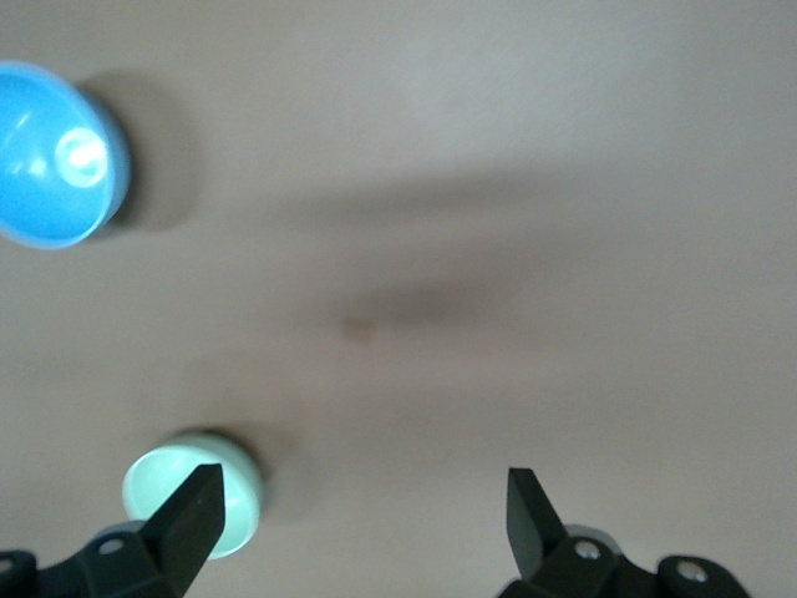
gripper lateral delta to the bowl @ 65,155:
276 mm left
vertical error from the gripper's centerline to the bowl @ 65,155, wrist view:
156 mm up
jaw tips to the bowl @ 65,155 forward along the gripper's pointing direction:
269 mm
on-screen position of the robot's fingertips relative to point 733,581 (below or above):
above
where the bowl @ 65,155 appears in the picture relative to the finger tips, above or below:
above
